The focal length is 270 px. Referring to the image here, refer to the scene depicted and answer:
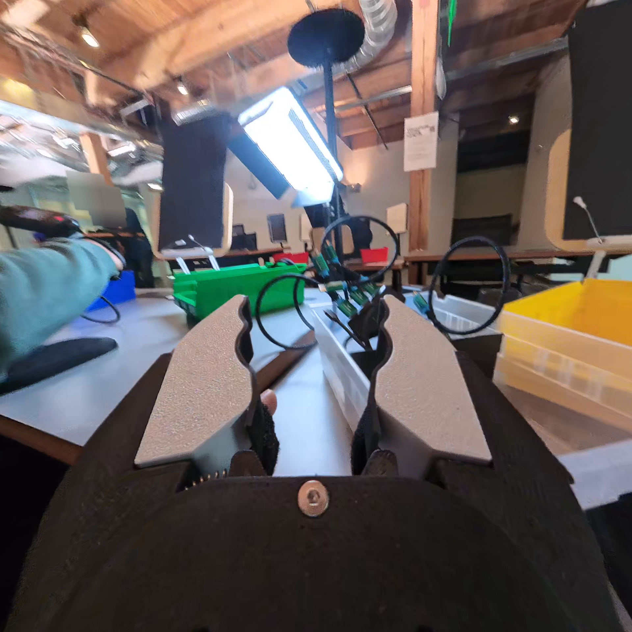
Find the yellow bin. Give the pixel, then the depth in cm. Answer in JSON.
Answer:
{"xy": [564, 334], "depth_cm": 24.7}

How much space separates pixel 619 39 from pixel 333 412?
835 millimetres

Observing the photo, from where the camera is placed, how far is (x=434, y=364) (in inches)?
3.30

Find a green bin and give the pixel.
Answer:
(240, 290)

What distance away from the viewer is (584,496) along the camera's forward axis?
16.6 centimetres

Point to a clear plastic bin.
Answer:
(340,370)

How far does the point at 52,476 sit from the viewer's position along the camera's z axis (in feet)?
0.873

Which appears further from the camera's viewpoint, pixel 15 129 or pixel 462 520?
pixel 15 129

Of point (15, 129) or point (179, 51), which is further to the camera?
point (15, 129)

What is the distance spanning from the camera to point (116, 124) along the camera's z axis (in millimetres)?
4028

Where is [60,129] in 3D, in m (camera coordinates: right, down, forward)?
(-3.724, -2.713, 3.858)

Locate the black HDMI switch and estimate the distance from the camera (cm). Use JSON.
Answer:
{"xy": [367, 316], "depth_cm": 34.0}

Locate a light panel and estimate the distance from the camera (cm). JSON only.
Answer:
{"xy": [290, 143], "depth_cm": 71.5}

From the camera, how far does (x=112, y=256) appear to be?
1.583 ft

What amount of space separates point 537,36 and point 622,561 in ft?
19.931

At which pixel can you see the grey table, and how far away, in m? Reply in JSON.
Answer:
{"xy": [103, 359], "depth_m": 0.432}

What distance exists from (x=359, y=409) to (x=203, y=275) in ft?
2.122

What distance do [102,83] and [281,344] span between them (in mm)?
5517

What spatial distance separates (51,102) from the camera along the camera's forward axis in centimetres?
327.0

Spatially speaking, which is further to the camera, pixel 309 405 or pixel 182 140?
pixel 182 140

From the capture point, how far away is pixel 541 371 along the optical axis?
0.271 meters

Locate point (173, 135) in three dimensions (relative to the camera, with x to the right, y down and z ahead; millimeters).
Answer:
(-504, -638, 939)

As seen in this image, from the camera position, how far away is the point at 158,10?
291.4 cm
